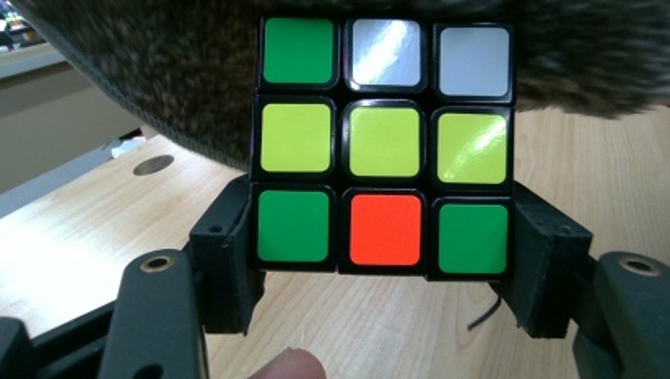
What's the depth to the puzzle cube at (384, 152)? (in cm) 8.3
How far from the camera would you say the spot at (540, 287) is? (in cm) 7.2
How do the spot at (194, 160) and the spot at (558, 368) compare, which is closer to the camera? spot at (558, 368)
Estimate the camera's range to the spot at (369, 134). (in cm) 8.4
Of the spot at (182, 209) and the spot at (379, 331), which has the smaller depth? spot at (379, 331)
Checking: how far is the spot at (298, 261) from my camera right now? (in cm) 8.3
